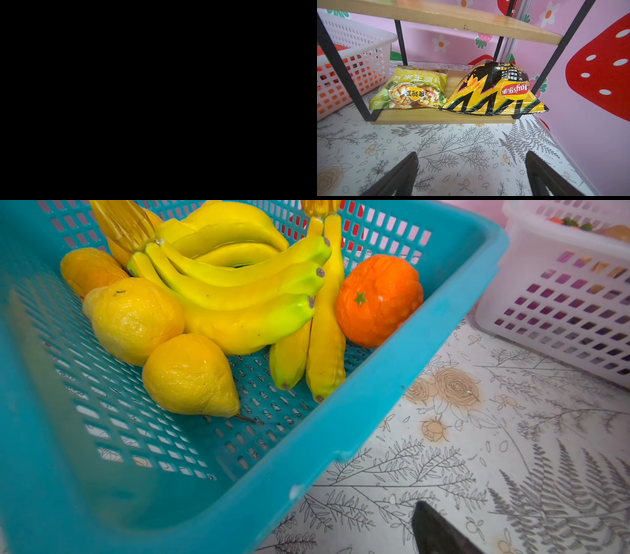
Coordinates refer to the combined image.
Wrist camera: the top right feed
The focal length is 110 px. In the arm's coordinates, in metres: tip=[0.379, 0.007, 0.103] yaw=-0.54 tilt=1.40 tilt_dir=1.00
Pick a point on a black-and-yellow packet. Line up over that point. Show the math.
Black-and-yellow packet: at (495, 91)
Where the gripper would land: (460, 193)
Gap right in the picture: about 0.048 m
Gap up in the picture: about 0.117 m
Picture right, in the arm's axes = (cos(yaw), sin(yaw)) = (cos(-0.54), sin(-0.54)) = (0.858, -0.514)
Picture up, in the arm's axes = (-sin(yaw), cos(yaw)) = (0.514, 0.858)
Move = gap right * picture right + gap up * picture up = 0.048 * (0.858, -0.514) + 0.117 * (0.514, 0.858) = (0.101, 0.076) m
Goal = tip + move = (0.379, 0.007) + (0.101, 0.076) = (0.480, 0.083) m
Distance to move = sqrt(0.101^2 + 0.076^2) = 0.126 m
Already lined up (within 0.02 m)? 0.126 >= 0.02, so no
